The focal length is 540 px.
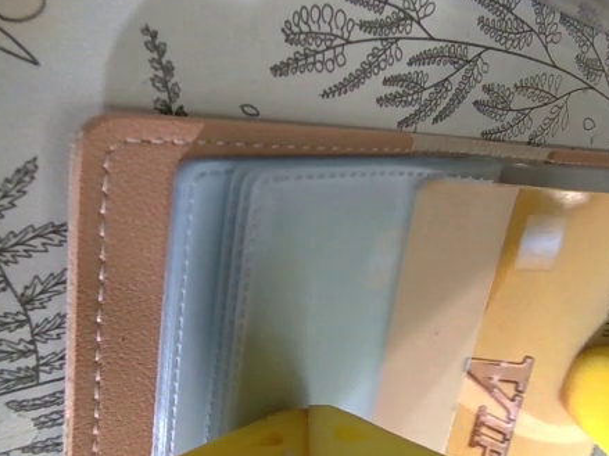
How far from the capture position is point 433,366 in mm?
108

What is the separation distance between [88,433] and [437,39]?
8.6 cm

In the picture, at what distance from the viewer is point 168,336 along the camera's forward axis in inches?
3.00

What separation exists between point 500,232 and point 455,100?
0.089 ft

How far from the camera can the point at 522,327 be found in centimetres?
11.0

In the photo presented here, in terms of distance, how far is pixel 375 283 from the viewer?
0.305 ft

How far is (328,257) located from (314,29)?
3.5cm

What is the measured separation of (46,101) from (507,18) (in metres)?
0.087

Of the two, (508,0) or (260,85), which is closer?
(260,85)

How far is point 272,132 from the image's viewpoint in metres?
0.079

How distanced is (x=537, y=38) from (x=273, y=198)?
76mm

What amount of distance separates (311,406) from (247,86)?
0.053m

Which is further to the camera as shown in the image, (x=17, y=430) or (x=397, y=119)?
(x=397, y=119)

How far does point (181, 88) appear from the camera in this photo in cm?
7.2

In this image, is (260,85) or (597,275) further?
(597,275)

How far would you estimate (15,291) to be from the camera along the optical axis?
2.69 inches

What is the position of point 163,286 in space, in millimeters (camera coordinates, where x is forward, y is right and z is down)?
(74, -20, 8)

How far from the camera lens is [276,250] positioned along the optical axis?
79 millimetres

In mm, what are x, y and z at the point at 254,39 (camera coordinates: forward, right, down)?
(76, -7, -27)

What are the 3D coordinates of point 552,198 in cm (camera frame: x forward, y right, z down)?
(10.2, 4.7, -0.5)

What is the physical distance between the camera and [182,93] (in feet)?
0.238
